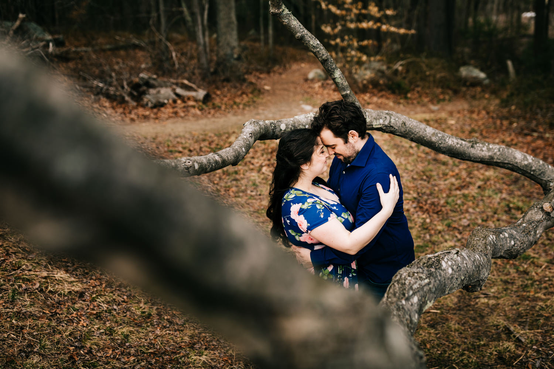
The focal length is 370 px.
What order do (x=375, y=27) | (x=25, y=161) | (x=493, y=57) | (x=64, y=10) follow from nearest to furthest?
(x=25, y=161) → (x=375, y=27) → (x=493, y=57) → (x=64, y=10)

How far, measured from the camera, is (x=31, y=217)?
33 centimetres

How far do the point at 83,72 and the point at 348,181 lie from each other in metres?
10.9

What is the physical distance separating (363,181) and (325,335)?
2291mm

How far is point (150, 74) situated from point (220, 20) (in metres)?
4.30

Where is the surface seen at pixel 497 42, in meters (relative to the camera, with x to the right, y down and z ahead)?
(10.65, -6.84, 17.72)

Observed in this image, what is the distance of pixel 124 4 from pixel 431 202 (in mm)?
24328

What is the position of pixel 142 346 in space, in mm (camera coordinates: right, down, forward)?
(-1221, 1469, 3328)

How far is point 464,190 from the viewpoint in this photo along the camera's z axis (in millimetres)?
8086

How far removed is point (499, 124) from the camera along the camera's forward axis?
10.8 m

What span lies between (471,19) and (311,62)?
20.1 m

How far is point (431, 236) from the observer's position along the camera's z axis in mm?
6602

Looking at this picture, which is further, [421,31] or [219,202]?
[421,31]

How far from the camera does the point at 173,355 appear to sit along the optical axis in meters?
3.33

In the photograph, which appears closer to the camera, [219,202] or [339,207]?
[219,202]

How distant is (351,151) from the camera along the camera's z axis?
9.52ft

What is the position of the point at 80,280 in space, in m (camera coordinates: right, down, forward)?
(-2.01, 0.98, 3.75)

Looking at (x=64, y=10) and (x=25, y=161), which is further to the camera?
(x=64, y=10)

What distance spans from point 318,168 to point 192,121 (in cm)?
839

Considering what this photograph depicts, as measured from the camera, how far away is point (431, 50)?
638 inches

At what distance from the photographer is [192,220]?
403 millimetres

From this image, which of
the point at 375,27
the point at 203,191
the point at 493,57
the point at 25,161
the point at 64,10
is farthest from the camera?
the point at 64,10

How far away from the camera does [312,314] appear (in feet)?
1.59
